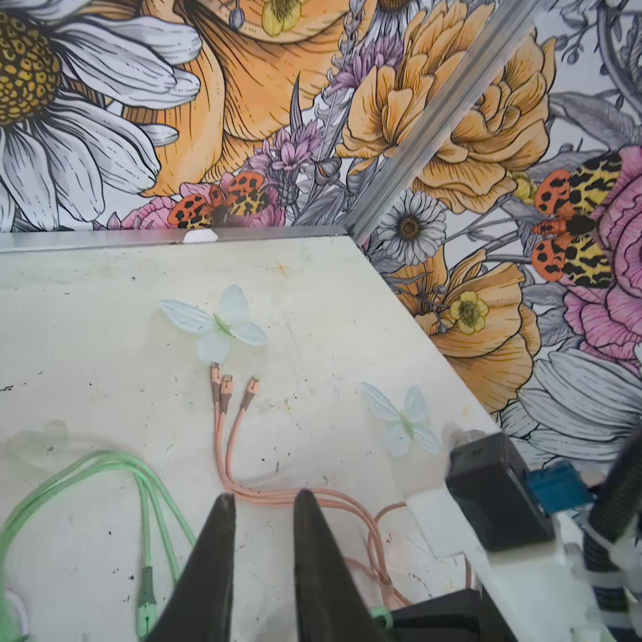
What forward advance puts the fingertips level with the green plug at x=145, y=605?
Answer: approximately 6.0 cm
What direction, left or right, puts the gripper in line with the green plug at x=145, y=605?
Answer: left
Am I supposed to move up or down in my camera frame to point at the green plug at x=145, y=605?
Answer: down
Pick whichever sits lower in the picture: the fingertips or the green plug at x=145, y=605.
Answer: the green plug at x=145, y=605
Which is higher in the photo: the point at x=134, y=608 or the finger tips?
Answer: the finger tips
